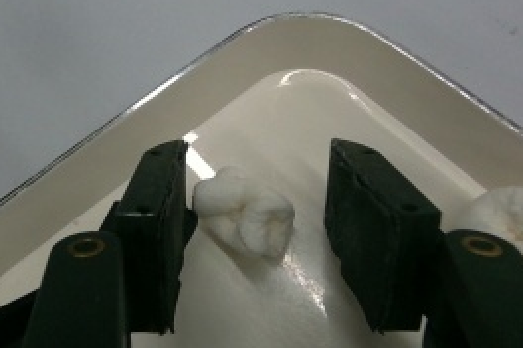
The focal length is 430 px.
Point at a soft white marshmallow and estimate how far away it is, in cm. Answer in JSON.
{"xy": [246, 214], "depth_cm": 10.0}
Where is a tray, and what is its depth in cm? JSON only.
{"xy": [304, 82], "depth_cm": 13.6}
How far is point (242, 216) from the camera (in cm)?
10.1
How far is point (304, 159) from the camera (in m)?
0.124
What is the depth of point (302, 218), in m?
0.116
